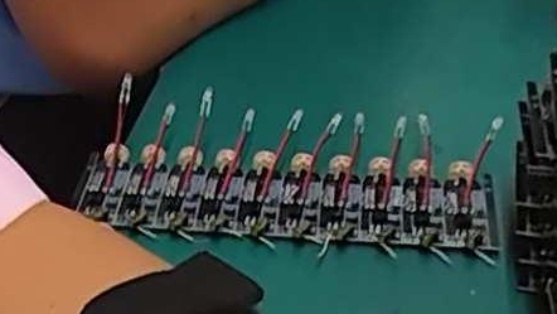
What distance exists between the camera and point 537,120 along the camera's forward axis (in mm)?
299

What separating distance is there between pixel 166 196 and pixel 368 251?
85mm

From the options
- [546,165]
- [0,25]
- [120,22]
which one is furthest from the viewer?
[0,25]

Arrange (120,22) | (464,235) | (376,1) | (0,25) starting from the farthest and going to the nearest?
(0,25) → (376,1) → (120,22) → (464,235)

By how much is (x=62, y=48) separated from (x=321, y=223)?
0.186 m

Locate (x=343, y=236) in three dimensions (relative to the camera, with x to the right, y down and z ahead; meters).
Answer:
(0.024, 0.030, 0.324)

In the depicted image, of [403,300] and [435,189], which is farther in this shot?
[435,189]

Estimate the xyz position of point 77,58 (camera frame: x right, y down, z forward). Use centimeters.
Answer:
(-10.3, -5.0, 43.8)

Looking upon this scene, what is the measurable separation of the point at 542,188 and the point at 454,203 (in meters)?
0.042

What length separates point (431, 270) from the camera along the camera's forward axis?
316 mm

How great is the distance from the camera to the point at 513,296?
0.307m

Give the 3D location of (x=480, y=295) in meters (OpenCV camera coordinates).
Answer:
(0.072, 0.049, 0.307)

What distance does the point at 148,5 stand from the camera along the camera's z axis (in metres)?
0.421

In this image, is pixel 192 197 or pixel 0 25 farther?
pixel 0 25

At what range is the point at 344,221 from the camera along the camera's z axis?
328 millimetres

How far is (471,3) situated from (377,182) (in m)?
0.211

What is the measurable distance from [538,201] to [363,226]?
64mm

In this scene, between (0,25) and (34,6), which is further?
(0,25)

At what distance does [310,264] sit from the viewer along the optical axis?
0.315 meters

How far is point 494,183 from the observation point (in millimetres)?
350

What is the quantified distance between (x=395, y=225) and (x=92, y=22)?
18.6 centimetres

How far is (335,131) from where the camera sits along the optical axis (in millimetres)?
361

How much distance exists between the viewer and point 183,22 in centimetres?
43.5
